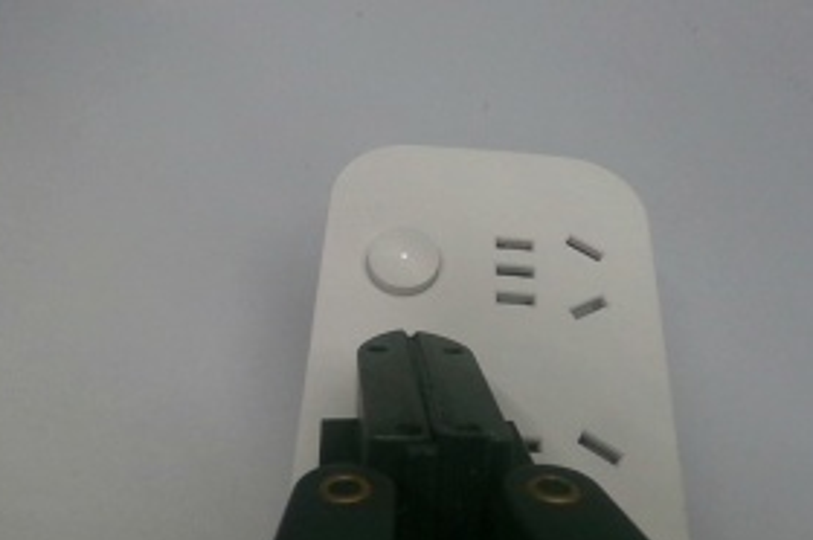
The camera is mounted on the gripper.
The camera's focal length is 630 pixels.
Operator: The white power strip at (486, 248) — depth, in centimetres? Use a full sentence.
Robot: In camera coordinates, the white power strip at (486, 248) has a depth of 14 centimetres.
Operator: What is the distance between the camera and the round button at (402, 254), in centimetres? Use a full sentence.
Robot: The range from the camera to the round button at (402, 254) is 14 centimetres.
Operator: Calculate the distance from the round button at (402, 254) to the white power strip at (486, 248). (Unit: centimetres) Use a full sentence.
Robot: The real-world distance between the round button at (402, 254) and the white power strip at (486, 248) is approximately 2 centimetres.
